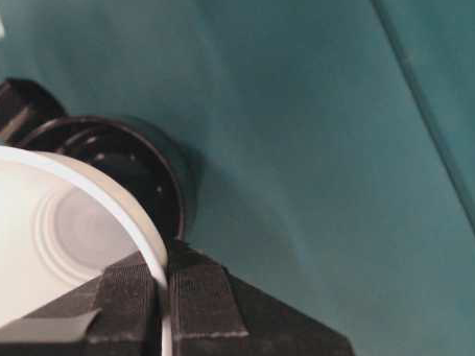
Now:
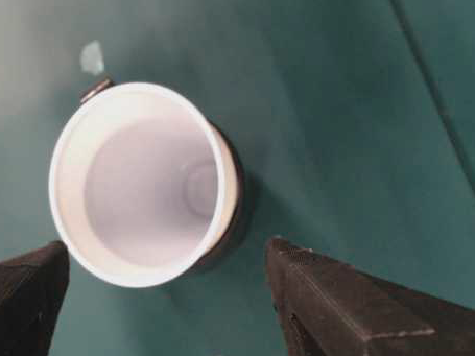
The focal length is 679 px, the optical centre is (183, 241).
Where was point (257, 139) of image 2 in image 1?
[194, 106]
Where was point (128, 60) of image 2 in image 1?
[32, 19]
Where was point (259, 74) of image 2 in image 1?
[188, 27]
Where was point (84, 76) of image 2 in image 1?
out of view
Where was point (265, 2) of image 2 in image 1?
out of view
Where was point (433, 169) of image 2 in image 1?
[392, 127]
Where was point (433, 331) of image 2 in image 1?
on the gripper
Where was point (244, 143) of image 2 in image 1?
[180, 111]
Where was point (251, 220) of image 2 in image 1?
[196, 199]
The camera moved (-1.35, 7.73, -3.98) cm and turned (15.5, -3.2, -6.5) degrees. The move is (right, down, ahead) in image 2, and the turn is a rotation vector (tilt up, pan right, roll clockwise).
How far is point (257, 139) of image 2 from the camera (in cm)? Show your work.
Match in image 1: (194, 106)
Lens distortion: small
Without the rotation = (194, 106) rotated by (-15.5, 3.2, 6.5) degrees = (236, 295)
Parallax in y = 295 - 139 = 156 px
Pixels from centre = 295 - 241 = 54 px
Depth = (focal length × move down - pixels from centre × move ahead) / parallax = (679 × 7.73 - 54 × (-3.98)) / 156 = (5248.67 - (-214.92)) / 156 = 5463.59 / 156 = 35.0 cm
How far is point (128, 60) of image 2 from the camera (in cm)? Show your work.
Match in image 1: (32, 19)
Lens distortion: small
Without the rotation = (32, 19) rotated by (-15.5, 3.2, 6.5) degrees = (92, 199)
Parallax in y = 199 - 60 = 139 px
Pixels from centre = 199 - 241 = -42 px
Depth = (focal length × move down - pixels from centre × move ahead) / parallax = (679 × 7.73 - (-42) × (-3.98)) / 139 = (5248.67 - 167.16) / 139 = 5081.51 / 139 = 36.6 cm
